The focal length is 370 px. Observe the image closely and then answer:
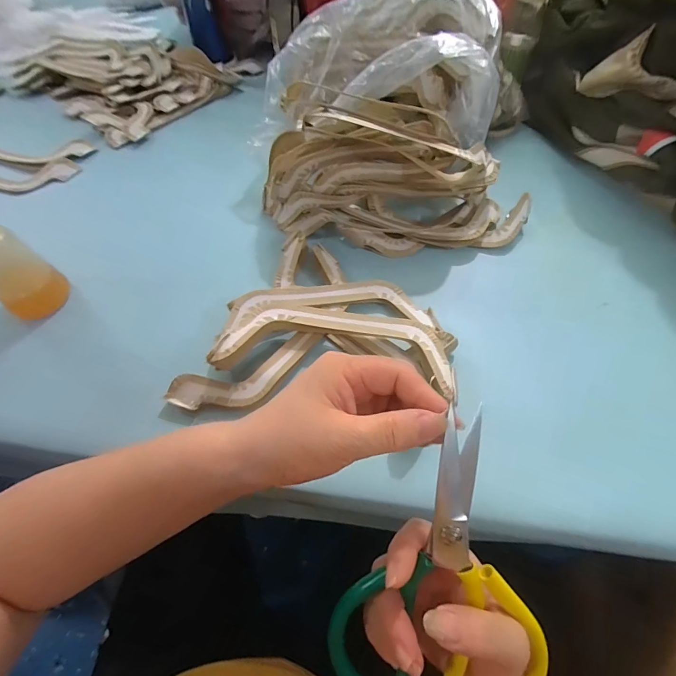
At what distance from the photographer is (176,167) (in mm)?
708

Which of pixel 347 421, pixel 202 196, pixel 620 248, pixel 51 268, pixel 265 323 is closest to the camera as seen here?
pixel 347 421

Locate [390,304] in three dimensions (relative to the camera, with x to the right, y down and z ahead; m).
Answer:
(0.062, -0.039, 0.435)

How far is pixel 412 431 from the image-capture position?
191 mm

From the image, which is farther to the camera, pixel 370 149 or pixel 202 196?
pixel 202 196

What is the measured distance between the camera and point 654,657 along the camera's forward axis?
35.5 centimetres

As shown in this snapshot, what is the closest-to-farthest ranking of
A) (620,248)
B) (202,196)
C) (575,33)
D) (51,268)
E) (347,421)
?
1. (347,421)
2. (51,268)
3. (620,248)
4. (575,33)
5. (202,196)

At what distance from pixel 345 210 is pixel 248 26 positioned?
527 millimetres

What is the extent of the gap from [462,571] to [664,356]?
0.39 m

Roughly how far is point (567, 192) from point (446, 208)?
0.636 feet

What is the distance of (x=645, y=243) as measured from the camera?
496 millimetres

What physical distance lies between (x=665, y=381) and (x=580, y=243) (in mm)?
199

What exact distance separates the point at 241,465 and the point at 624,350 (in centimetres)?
45.9

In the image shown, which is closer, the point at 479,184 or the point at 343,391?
the point at 343,391

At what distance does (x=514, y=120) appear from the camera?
0.61 meters

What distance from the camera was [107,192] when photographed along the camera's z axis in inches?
25.22

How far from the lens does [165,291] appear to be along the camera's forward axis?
84.2cm

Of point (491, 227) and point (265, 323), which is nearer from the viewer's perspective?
point (265, 323)

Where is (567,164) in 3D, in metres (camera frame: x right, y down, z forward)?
(0.358, -0.271, 0.576)

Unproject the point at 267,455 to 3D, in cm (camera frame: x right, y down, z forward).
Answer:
(-3.6, 6.0, 18.7)

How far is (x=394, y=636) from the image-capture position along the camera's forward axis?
0.20 metres

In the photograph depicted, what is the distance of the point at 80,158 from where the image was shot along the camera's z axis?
59.2cm

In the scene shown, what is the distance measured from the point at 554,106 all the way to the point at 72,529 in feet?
2.65
